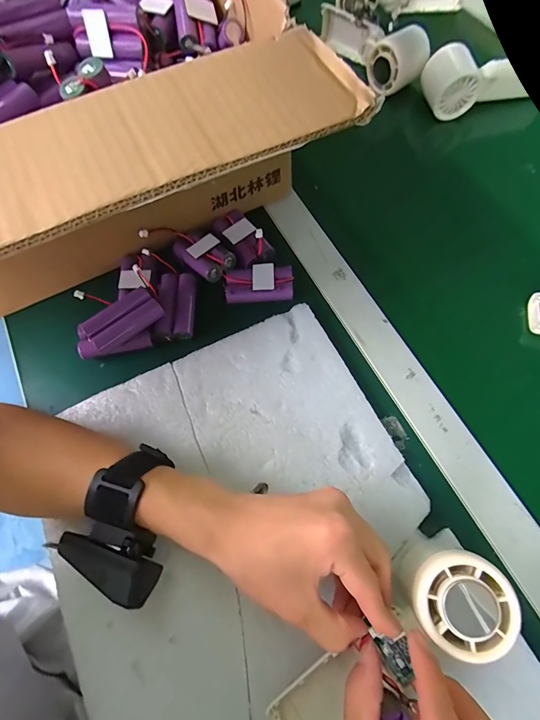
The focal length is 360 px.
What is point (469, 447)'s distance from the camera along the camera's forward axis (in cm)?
30.1

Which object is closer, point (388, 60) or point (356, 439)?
point (356, 439)

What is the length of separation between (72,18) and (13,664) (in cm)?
53.6

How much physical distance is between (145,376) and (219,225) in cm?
17.6

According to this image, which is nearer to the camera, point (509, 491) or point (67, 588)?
point (67, 588)

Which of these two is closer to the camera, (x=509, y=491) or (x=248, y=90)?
(x=248, y=90)

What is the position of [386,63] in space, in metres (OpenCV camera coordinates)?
(0.144, -0.365, 0.463)

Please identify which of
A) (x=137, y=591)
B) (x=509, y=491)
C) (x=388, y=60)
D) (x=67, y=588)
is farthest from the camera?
(x=388, y=60)

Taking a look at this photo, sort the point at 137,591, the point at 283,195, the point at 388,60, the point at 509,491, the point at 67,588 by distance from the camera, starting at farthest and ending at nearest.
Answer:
the point at 388,60, the point at 283,195, the point at 509,491, the point at 67,588, the point at 137,591

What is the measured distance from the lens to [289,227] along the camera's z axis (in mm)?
398

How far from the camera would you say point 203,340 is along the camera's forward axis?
34.1 centimetres

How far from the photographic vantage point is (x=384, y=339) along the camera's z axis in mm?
344

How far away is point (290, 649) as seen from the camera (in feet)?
0.77

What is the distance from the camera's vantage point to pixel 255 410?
31.0cm

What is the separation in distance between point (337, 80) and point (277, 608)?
0.33 meters

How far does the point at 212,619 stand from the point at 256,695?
0.05 meters

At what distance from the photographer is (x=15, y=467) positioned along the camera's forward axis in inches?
9.63

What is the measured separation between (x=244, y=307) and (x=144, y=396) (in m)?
0.12

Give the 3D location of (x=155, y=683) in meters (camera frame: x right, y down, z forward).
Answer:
(-0.077, 0.218, 0.231)

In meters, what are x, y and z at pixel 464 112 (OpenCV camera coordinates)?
(0.242, -0.308, 0.467)

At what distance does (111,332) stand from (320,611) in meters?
0.26

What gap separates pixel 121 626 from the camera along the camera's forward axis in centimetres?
24.5

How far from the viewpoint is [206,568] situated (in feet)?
0.85
